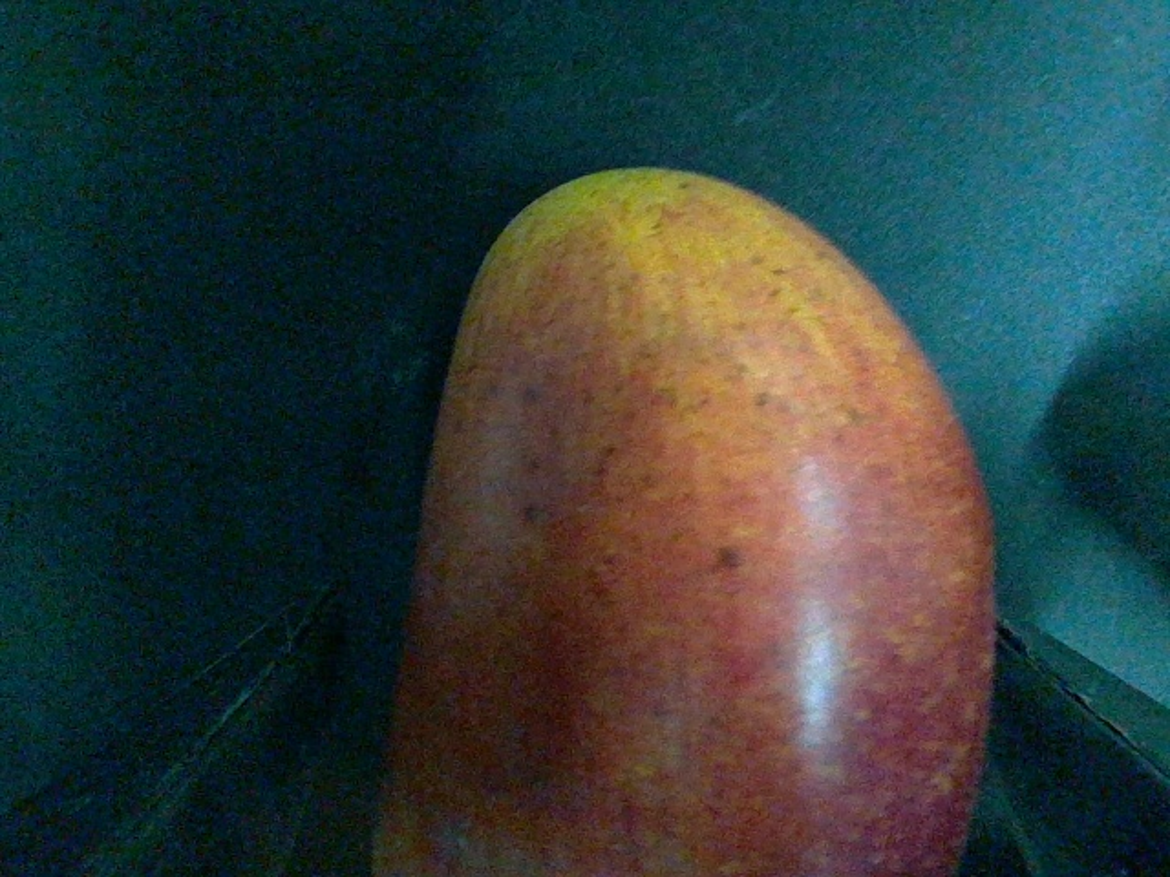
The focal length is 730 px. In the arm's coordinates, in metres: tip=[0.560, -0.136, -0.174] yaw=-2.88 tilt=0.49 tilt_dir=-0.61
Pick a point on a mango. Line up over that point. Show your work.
Mango: pixel (695, 550)
Spot straight below the gripper: (642, 610)
Gap right in the image ≈ 0.013 m
Gap up in the image ≈ 0.020 m
Image right, in the arm's axes = (cos(yaw), sin(yaw)) = (cos(-2.88), sin(-2.88)) = (-0.966, -0.259)
Image up, in the arm's axes = (-sin(yaw), cos(yaw)) = (0.259, -0.966)
Move = gap right · image right + gap up · image up = 0.013 · (-0.966, -0.259) + 0.020 · (0.259, -0.966) = (-0.007, -0.023) m
New position = tip + move = (0.560, -0.136) + (-0.007, -0.023) = (0.553, -0.159) m
Length of the move = √((-0.007)² + (-0.023)²) = 0.024 m
Lined up before moving (within 0.02 m)? 0.024 ≥ 0.02, so no
